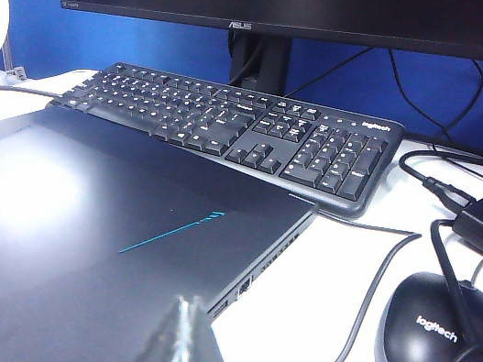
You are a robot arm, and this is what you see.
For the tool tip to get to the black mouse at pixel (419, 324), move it 10.9 cm to the right, 11.6 cm down and 7.7 cm forward.
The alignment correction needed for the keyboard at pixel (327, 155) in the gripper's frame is 10.5 cm to the right and 15.1 cm down.
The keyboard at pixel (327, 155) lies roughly 34.4 cm from the fingertips.
